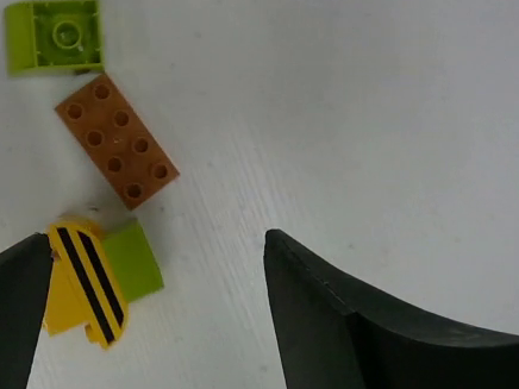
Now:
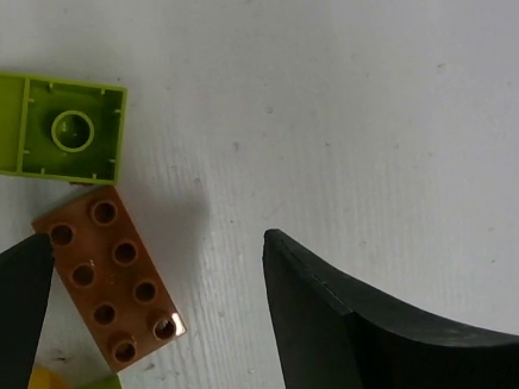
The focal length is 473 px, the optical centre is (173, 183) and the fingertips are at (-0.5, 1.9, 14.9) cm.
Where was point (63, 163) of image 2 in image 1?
[64, 56]
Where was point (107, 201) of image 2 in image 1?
[102, 84]
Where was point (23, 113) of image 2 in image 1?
[32, 27]
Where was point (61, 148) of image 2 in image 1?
[61, 47]
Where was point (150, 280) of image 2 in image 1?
[144, 137]
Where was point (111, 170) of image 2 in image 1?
[98, 56]
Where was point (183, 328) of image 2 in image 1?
[175, 171]
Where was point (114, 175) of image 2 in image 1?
[101, 59]
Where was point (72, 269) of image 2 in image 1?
[86, 134]
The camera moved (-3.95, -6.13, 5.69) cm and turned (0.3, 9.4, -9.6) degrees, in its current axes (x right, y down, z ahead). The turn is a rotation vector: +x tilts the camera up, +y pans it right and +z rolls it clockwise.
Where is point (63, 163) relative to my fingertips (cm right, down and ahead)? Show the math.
Match in image 1: (64, 56)
Lens distortion: small
Without the rotation = (64, 56) rotated by (-0.3, -9.4, 9.6) degrees = (3, 29)
Parallax in y = 29 - 163 = -134 px
Pixels from centre = 29 - 183 = -154 px
Depth = (focal length · move down - pixels from centre · move ahead) / parallax = (473 · (-6.13) - (-154) · 5.69) / (-134) = (-2899.49 - (-876.26)) / (-134) = -2023.23 / (-134) = 15.1 cm
Right of the camera = (x - centre x) · depth / focal length = (63 - 173) · 15.1 / 473 = -3.5 cm
Down from the camera = (y - centre y) · depth / focal length = (163 - 183) · 15.1 / 473 = -0.6 cm
From the fingertips = (right, down, depth) - fingertips = (-3.5, -0.6, 15.1) - (-0.5, 1.9, 14.9) = (-3.0, -2.5, 0.2) cm
Between the fingers? no
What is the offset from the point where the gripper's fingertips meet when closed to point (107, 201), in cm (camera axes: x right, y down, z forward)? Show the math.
Match in image 1: (102, 84)
Lens distortion: small
Without the rotation = (102, 84) rotated by (-0.3, -9.4, 9.6) degrees = (39, 66)
Parallax in y = 66 - 201 = -135 px
Pixels from centre = 66 - 183 = -117 px
Depth = (focal length · move down - pixels from centre · move ahead) / parallax = (473 · (-6.13) - (-117) · 5.69) / (-135) = (-2899.49 - (-665.73)) / (-135) = -2233.76 / (-135) = 16.5 cm
Right of the camera = (x - centre x) · depth / focal length = (107 - 173) · 16.5 / 473 = -2.3 cm
Down from the camera = (y - centre y) · depth / focal length = (201 - 183) · 16.5 / 473 = 0.6 cm
From the fingertips = (right, down, depth) - fingertips = (-2.3, 0.6, 16.5) - (-0.5, 1.9, 14.9) = (-1.8, -1.3, 1.6) cm
Between the fingers? no
